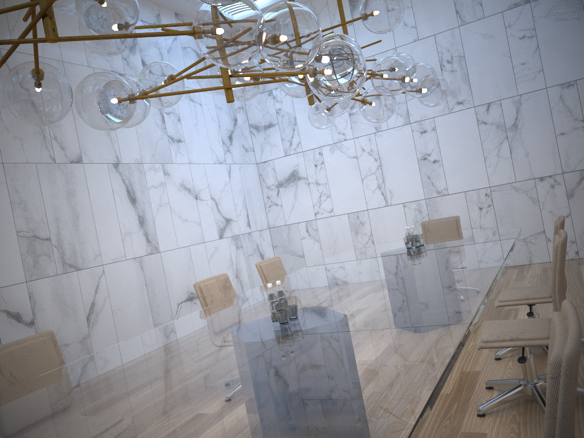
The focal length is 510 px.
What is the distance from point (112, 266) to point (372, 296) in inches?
165

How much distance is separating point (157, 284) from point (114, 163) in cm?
169

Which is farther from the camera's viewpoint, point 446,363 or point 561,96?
point 561,96

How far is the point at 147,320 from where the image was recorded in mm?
6582

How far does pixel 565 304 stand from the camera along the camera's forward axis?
1448 mm

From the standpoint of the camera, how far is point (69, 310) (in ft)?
18.4

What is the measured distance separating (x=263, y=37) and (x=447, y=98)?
657 cm

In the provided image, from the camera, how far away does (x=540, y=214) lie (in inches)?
294

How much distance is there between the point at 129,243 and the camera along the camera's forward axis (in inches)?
257

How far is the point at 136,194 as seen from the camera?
6.78 metres

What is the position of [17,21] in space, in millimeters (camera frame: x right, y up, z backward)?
(-3059, 2206, -5645)

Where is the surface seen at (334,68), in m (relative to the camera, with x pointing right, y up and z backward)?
(0.19, 0.67, -2.24)

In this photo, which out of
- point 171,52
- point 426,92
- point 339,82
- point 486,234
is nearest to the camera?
point 339,82

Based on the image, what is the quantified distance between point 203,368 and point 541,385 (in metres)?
2.10

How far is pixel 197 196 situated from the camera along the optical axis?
311 inches

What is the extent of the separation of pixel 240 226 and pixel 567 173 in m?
5.14

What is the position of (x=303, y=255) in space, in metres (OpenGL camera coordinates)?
(0.21, -0.68, -9.35)

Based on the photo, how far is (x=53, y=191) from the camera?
5.68 metres

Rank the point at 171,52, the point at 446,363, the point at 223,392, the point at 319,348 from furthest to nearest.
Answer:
the point at 171,52 → the point at 319,348 → the point at 223,392 → the point at 446,363

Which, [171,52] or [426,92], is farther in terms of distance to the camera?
[171,52]

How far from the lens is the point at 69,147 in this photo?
19.6 feet

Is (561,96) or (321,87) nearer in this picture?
(321,87)

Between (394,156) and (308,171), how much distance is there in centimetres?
161
